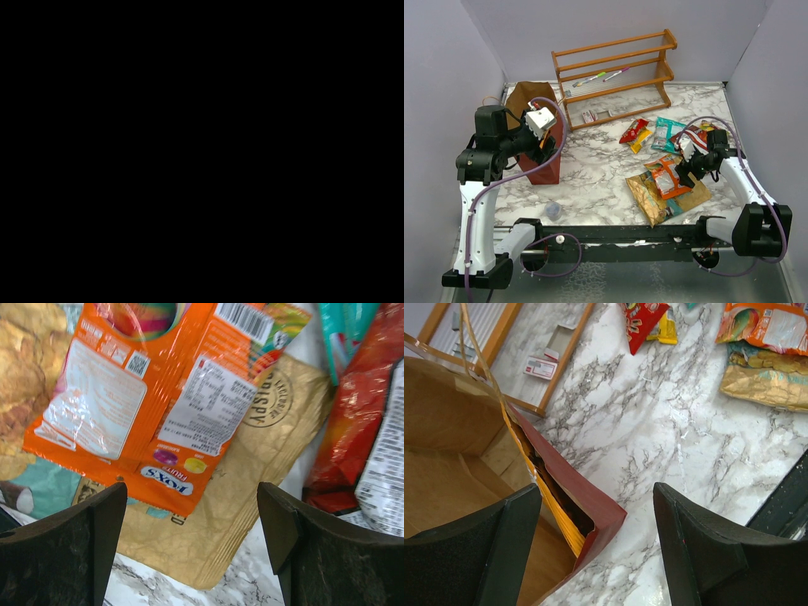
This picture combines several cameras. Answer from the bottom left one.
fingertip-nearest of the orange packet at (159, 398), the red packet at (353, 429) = orange packet
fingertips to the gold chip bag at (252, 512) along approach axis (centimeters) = 1.7
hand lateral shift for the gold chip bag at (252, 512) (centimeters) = right 5.0
